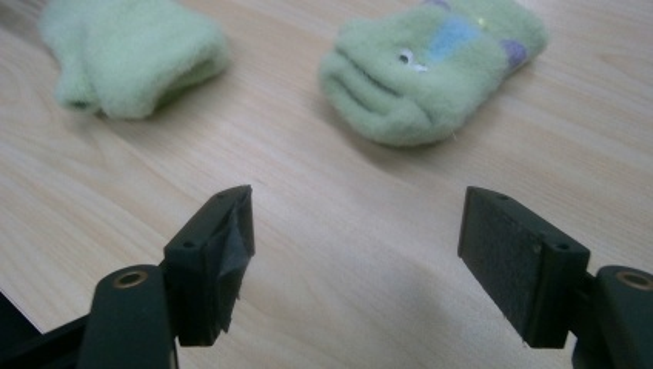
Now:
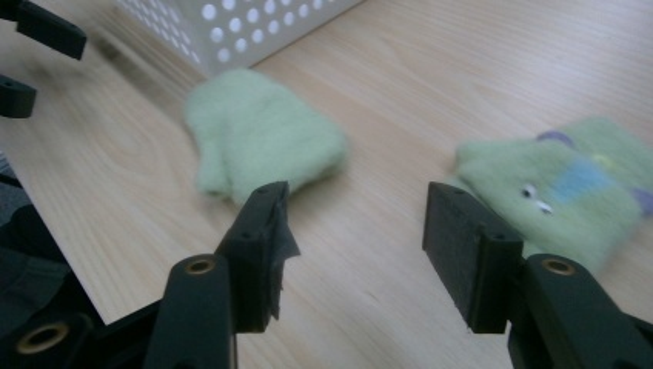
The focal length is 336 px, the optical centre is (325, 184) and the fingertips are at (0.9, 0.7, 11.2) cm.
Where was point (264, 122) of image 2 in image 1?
[127, 25]
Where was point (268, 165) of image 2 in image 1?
[132, 63]
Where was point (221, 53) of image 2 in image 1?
out of view
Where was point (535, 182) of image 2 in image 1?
[410, 44]
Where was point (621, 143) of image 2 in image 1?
[495, 3]
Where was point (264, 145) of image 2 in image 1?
[127, 45]
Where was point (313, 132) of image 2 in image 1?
[183, 30]
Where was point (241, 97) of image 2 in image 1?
[100, 2]
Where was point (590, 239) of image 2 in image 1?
[459, 86]
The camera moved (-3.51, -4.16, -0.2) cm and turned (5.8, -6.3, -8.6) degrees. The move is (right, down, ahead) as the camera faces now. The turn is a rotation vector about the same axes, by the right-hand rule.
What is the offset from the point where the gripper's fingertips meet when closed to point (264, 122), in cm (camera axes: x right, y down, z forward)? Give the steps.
Match in image 1: (127, 25)
Lens distortion: small
Corrected for the turn = (127, 25) rotated by (-5.8, 6.3, 8.6) degrees = (202, 49)
Disparity in y = 49 - 122 = -73 px
Pixels from centre = 49 - 184 = -135 px
Depth = (focal length × move down - pixels from centre × move ahead) / disparity = (336 × (-4.16) - (-135) × (-0.2)) / (-73) = (-1397.76 - 27) / (-73) = -1424.76 / (-73) = 19.5 cm
Right of the camera = (x - centre x) × depth / focal length = (264 - 325) × 19.5 / 336 = -3.5 cm
Down from the camera = (y - centre y) × depth / focal length = (122 - 184) × 19.5 / 336 = -3.6 cm
Offset = (right, down, depth) - fingertips = (-3.5, -3.6, 19.5) - (0.9, 0.7, 11.2) = (-4.4, -4.3, 8.3) cm
Would the fingertips close on that exact spot? no
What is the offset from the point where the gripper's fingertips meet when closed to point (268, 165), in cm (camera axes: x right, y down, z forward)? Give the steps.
Match in image 1: (132, 63)
Lens distortion: small
Corrected for the turn = (132, 63) rotated by (-5.8, 6.3, 8.6) degrees = (199, 83)
Disparity in y = 83 - 165 = -82 px
Pixels from centre = 83 - 184 = -101 px
Depth = (focal length × move down - pixels from centre × move ahead) / disparity = (336 × (-4.16) - (-101) × (-0.2)) / (-82) = (-1397.76 - 20.2) / (-82) = -1417.96 / (-82) = 17.3 cm
Right of the camera = (x - centre x) × depth / focal length = (268 - 325) × 17.3 / 336 = -2.9 cm
Down from the camera = (y - centre y) × depth / focal length = (165 - 184) × 17.3 / 336 = -1.0 cm
Offset = (right, down, depth) - fingertips = (-2.9, -1.0, 17.3) - (0.9, 0.7, 11.2) = (-3.8, -1.7, 6.1) cm
Would the fingertips close on that exact spot? no
